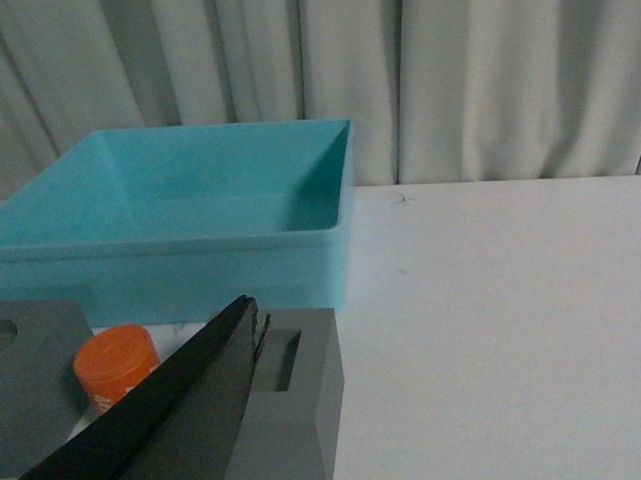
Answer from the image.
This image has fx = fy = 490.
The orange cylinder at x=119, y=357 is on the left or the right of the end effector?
left

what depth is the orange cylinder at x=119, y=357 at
~12.5 in

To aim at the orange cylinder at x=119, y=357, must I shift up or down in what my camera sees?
down

